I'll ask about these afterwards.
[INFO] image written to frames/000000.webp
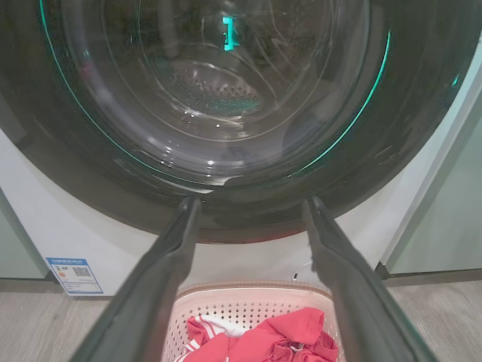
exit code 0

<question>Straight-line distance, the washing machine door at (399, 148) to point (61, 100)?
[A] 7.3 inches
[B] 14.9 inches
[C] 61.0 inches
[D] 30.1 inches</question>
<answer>B</answer>
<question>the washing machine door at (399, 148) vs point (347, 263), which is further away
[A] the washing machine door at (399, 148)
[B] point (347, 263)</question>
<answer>A</answer>
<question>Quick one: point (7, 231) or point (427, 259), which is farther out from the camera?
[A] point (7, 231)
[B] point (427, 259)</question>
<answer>B</answer>
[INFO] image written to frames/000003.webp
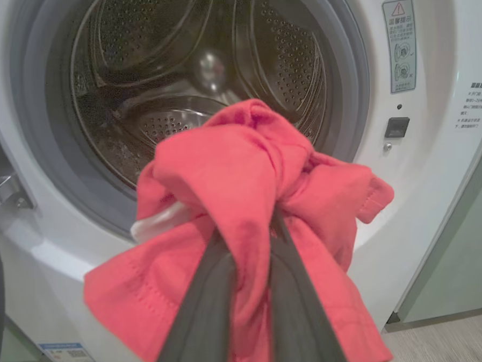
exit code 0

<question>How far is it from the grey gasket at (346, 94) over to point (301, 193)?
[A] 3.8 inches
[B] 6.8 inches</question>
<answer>B</answer>
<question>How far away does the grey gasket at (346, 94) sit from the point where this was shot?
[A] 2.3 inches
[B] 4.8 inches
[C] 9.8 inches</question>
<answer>C</answer>
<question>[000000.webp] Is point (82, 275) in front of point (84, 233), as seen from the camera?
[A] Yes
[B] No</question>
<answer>B</answer>
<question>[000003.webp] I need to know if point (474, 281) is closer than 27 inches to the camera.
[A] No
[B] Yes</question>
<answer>B</answer>
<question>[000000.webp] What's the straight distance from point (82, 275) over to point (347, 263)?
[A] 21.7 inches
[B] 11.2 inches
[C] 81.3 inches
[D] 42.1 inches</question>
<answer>A</answer>
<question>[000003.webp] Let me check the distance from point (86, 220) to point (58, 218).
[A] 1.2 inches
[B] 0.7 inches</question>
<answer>A</answer>
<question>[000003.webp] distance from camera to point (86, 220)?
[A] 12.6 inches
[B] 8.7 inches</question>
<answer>A</answer>
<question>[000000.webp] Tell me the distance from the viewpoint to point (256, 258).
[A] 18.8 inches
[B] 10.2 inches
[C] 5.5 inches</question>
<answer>A</answer>
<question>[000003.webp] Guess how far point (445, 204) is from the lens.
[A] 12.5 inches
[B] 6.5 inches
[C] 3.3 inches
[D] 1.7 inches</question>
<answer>A</answer>
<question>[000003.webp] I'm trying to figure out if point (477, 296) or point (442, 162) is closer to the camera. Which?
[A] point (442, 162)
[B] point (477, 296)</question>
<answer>A</answer>
